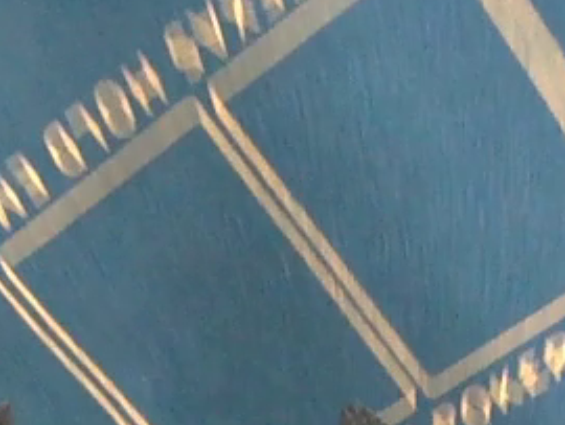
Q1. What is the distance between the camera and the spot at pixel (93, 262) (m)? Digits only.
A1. 0.192

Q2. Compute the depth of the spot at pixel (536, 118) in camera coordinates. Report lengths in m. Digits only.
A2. 0.189

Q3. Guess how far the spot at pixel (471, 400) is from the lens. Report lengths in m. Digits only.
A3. 0.202

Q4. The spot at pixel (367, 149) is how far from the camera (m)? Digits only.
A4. 0.189

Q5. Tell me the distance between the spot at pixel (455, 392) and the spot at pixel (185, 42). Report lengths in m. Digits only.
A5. 0.104

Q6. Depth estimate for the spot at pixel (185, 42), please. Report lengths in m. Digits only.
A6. 0.183

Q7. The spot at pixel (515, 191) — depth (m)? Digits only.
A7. 0.192

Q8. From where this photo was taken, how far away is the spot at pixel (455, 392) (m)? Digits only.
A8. 0.202

